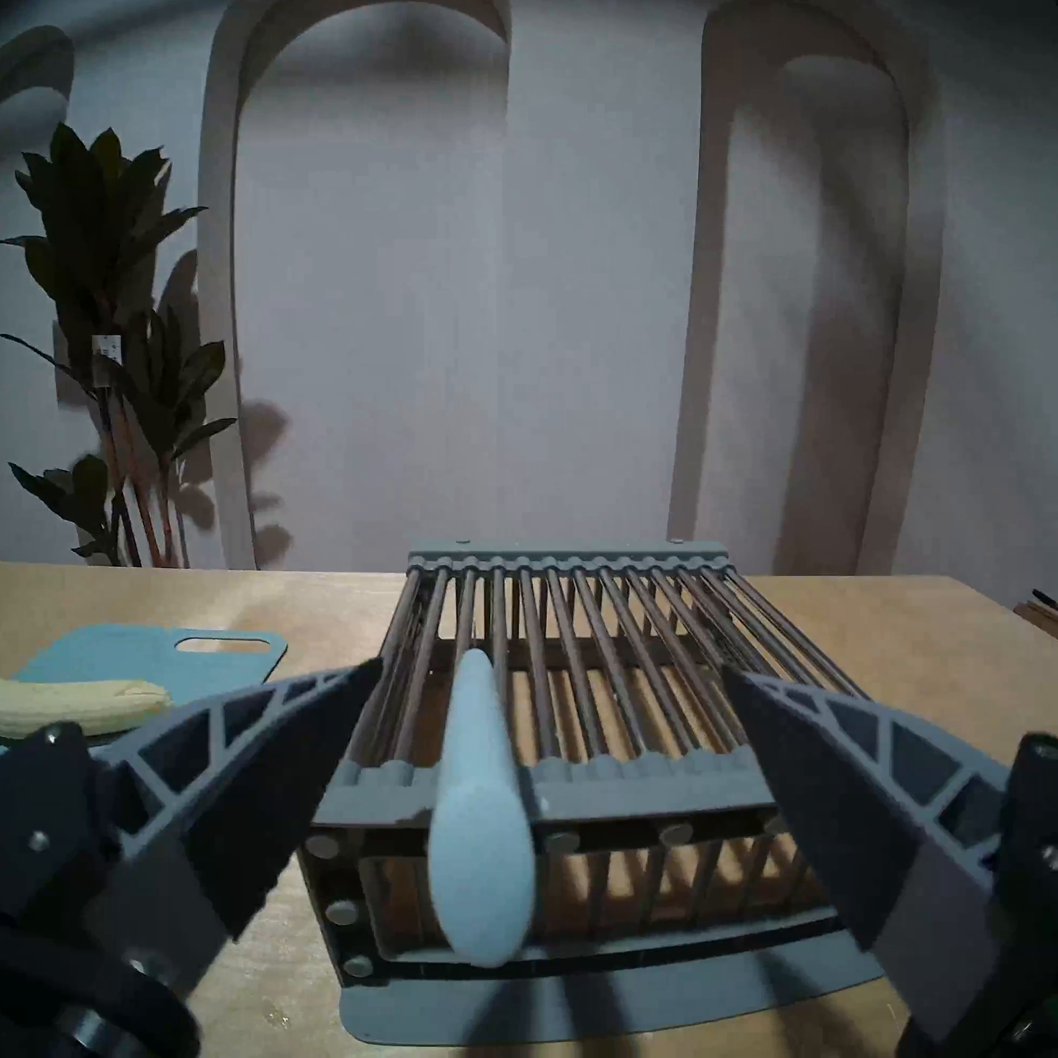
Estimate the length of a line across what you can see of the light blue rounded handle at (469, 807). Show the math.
True span ≈ 1.7 cm
Edge pixels: (433, 807), (525, 807)
Span in pixels = 525 − 433 = 92 px
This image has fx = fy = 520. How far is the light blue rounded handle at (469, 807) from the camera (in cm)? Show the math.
Depth = focal length × true span / span in pixels = 520 × 1.7 / 92 = 9.6 cm
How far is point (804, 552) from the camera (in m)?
1.785
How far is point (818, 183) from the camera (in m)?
1.434
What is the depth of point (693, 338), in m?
1.552
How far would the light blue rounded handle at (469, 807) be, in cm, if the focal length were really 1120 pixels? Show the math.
Depth = focal length × true span / span in pixels = 1120 × 1.7 / 92 = 20.7 cm
